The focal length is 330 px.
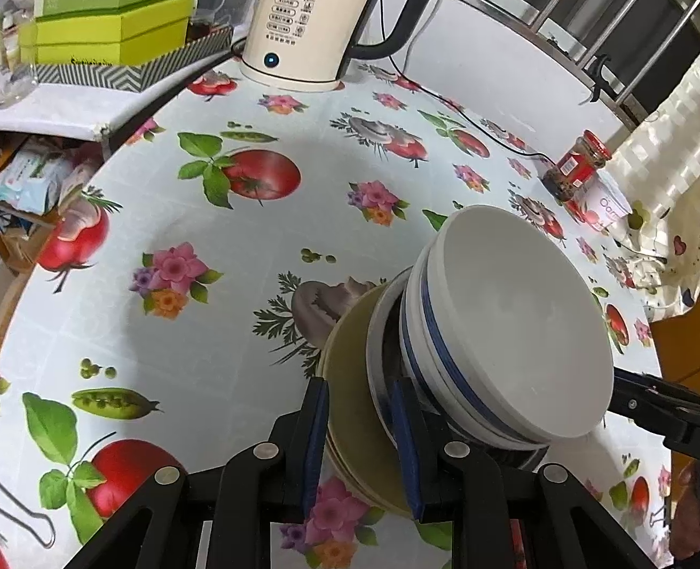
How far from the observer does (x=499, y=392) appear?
0.086 metres

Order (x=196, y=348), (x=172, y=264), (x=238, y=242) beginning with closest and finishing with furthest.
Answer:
(x=196, y=348), (x=172, y=264), (x=238, y=242)

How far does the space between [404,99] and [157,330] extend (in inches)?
18.87

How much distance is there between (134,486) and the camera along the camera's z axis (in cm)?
11.9

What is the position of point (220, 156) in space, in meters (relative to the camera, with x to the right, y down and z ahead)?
(-0.113, -0.113, 0.256)

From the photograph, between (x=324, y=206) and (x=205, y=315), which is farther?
(x=324, y=206)

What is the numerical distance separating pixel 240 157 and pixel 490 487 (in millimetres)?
287

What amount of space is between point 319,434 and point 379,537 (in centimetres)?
11.8

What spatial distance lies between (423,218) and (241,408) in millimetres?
227

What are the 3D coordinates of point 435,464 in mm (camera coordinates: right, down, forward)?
(22, 45, 72)

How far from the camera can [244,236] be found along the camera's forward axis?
0.222 metres

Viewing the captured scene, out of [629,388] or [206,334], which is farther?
[206,334]

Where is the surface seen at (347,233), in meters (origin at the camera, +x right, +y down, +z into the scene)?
(-0.002, -0.040, 0.255)

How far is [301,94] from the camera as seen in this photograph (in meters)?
0.358

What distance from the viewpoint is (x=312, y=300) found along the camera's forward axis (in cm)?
21.3

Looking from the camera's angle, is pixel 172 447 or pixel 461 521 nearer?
pixel 461 521

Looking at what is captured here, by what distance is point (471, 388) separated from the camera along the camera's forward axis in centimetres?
9.1

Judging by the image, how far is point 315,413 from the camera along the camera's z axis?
9.4cm

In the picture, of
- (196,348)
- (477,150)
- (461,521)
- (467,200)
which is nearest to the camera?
(461,521)

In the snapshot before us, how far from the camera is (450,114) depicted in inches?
19.43

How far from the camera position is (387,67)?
59.2cm

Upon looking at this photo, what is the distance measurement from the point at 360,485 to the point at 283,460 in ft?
0.284

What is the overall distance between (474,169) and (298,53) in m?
0.269
